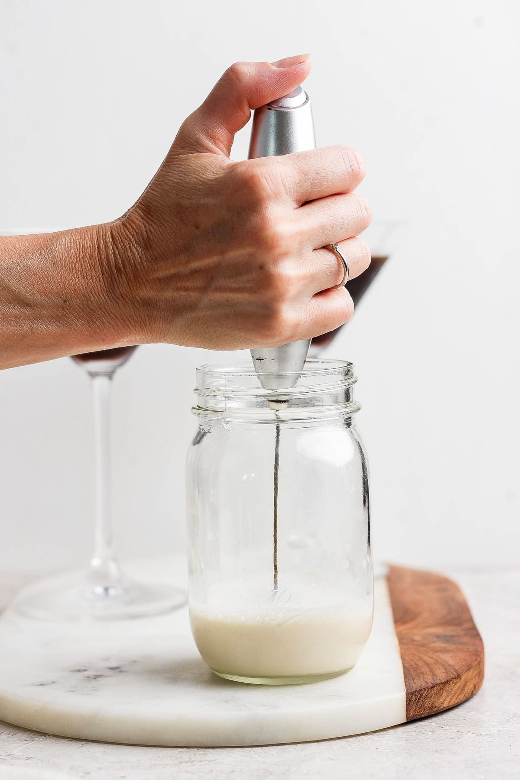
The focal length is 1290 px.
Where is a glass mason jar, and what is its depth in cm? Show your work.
Position in the image: (277, 526)
Endpoints: (249, 364), (282, 682)
Size in pixels = √((282 − 249)² + (682 − 364)²) = 320 px
Physical size ≈ 13.0 cm
Depth = focal length × physical size / size in pixels = 1290 × 13.0 / 320 = 52.4 cm
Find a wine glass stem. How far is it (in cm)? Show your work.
Position in the image: (103, 476)
Endpoints: (101, 374), (106, 576)
Size in pixels = √((106 − 101)² + (576 − 374)²) = 202 px
Physical size ≈ 10.8 cm
Depth = focal length × physical size / size in pixels = 1290 × 10.8 / 202 = 69.0 cm
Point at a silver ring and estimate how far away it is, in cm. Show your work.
Position in the image: (345, 266)
Endpoints: (336, 244), (343, 286)
Size in pixels = √((343 − 336)² + (286 − 244)²) = 43 px
Physical size ≈ 1.6 cm
Depth = focal length × physical size / size in pixels = 1290 × 1.6 / 43 = 48.0 cm
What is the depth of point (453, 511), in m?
0.79
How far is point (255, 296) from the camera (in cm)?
47.8
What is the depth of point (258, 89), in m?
0.49
